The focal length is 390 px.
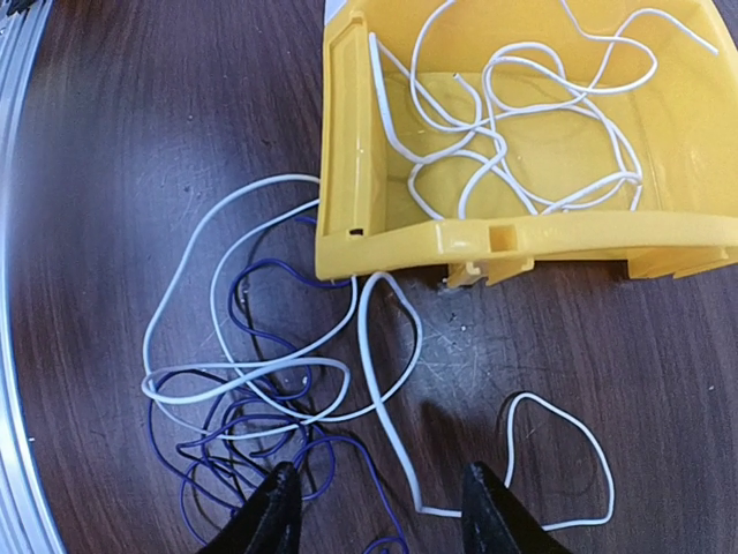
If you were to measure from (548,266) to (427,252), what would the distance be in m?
0.10

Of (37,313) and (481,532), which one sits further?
(37,313)

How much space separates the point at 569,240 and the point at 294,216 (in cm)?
12.4

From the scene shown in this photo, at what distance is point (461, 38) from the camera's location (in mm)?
151

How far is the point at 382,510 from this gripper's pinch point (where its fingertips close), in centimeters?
8.1

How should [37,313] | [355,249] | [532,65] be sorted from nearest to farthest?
[355,249] < [532,65] < [37,313]

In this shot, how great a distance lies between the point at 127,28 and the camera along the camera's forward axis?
0.687 feet

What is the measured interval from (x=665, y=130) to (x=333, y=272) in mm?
177

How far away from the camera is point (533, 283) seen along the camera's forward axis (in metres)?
0.17

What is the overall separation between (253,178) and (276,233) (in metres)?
0.03

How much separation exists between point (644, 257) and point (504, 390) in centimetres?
8.5

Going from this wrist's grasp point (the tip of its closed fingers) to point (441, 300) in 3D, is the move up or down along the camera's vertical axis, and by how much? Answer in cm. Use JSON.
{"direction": "up", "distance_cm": 4.3}

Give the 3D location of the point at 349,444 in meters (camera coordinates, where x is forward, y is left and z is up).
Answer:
(0.160, 0.011, -0.074)

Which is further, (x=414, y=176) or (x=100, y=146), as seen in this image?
(x=100, y=146)

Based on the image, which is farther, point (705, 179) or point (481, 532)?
point (705, 179)

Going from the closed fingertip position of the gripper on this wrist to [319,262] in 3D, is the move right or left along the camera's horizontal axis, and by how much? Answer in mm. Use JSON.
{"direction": "left", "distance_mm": 21}

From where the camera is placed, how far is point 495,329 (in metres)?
0.16

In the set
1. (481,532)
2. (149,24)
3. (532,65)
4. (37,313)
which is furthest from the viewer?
(149,24)

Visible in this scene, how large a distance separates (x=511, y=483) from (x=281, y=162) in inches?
7.30

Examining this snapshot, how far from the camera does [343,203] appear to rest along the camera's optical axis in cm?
13.6

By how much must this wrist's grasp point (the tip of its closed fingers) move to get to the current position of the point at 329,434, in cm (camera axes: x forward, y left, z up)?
(6.8, 2.1, -1.5)

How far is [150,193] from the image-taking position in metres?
0.18

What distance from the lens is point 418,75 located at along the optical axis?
0.18 m

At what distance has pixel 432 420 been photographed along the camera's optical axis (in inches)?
6.29

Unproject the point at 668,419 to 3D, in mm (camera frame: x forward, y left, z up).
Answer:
(151, -149, -74)

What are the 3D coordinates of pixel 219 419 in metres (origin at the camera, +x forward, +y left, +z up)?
(0.165, 0.072, -0.068)

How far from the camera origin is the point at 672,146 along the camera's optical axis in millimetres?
146
